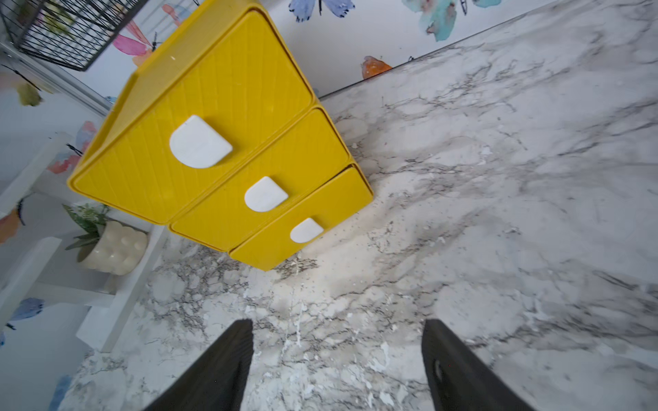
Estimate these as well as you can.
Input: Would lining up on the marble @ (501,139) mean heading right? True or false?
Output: true
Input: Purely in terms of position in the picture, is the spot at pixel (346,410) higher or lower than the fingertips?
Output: In the picture, the spot at pixel (346,410) appears lower than the fingertips.
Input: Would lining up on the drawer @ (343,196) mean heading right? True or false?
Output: true
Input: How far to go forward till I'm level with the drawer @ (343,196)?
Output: Measured along the approach axis, the fingertips are short of the drawer @ (343,196) by 18.6 cm.
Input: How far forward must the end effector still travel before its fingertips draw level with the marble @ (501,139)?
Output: The remaining forward travel before the fingers are even with the marble @ (501,139) is 20.2 cm.
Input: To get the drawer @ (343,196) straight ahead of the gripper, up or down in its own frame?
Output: To aim directly at the drawer @ (343,196), the end effector must shift, in its own frame, down.
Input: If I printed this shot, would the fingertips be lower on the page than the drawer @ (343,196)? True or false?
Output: True.
